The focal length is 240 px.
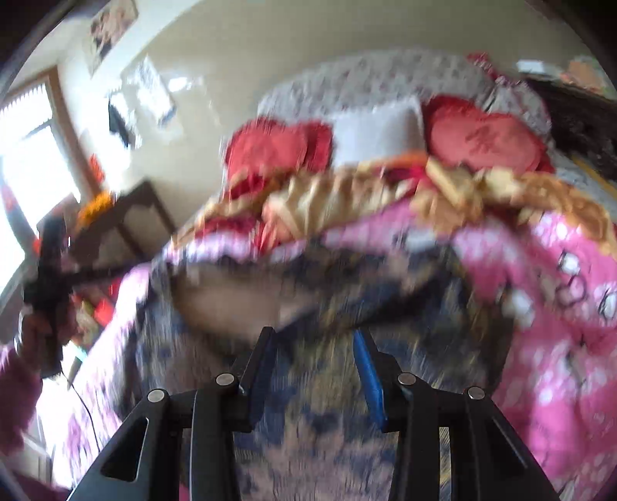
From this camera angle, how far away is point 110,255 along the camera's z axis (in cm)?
172.6

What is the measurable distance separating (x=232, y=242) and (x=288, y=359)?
243 millimetres

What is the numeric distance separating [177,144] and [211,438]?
5.347 ft

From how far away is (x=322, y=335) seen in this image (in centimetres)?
17.7

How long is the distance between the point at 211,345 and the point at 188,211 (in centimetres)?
163.4

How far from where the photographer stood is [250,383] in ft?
0.236

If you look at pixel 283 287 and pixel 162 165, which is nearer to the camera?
pixel 283 287

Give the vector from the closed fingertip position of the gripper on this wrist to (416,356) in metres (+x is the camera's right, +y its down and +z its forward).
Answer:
(0.069, 0.019, 0.011)

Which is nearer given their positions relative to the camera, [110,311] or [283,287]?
[283,287]

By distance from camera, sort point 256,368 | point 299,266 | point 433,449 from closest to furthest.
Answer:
point 433,449, point 256,368, point 299,266

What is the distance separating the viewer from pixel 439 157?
543 mm

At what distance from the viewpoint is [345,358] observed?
0.162 meters

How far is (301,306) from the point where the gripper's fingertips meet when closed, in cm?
8.5

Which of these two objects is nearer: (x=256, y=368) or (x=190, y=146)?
(x=256, y=368)

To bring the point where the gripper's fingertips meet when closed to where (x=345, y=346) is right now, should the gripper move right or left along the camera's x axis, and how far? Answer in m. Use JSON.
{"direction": "right", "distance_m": 0.024}

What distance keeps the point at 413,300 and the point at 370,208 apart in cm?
17.7

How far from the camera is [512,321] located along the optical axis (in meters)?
0.141

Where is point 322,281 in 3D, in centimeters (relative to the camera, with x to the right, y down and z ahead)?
(1.1, 0.7, 22.6)

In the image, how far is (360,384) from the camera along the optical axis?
0.148 meters

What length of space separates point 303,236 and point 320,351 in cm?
16.9

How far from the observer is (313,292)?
220 millimetres

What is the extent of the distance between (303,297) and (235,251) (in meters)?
0.177

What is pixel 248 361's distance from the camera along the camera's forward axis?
0.086 meters

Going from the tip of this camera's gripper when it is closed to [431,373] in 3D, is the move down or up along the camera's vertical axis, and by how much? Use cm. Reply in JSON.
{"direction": "down", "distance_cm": 2.8}

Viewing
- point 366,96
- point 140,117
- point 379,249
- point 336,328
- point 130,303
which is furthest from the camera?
point 140,117

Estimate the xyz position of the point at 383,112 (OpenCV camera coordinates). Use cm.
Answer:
(21.0, -46.6, 55.0)

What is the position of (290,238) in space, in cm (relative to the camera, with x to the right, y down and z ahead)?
(-2.6, -4.6, 30.6)
